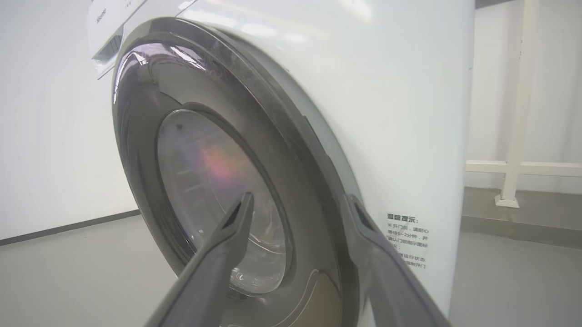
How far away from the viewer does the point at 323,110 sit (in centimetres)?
17.6

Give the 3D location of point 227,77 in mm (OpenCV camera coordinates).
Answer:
(-46, -76, 165)

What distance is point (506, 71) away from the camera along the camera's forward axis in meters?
0.789

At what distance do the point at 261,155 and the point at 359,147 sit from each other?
0.254 ft

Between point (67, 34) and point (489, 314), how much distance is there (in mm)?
2291

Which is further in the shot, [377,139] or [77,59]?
[77,59]

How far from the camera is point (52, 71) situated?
1.233 m

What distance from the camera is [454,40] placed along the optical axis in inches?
4.60

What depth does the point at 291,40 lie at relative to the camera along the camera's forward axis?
0.554 feet

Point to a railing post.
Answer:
(519, 105)

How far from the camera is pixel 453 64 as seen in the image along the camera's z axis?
4.77 inches

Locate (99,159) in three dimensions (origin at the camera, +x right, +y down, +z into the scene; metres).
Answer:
(-1.252, -0.145, 1.441)

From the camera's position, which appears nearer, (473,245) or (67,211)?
(473,245)

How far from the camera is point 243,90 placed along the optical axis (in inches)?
6.26

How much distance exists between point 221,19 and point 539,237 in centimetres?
112.7

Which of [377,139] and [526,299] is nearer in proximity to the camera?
[377,139]

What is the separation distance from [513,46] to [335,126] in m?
1.049

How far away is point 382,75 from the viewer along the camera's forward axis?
0.471 feet
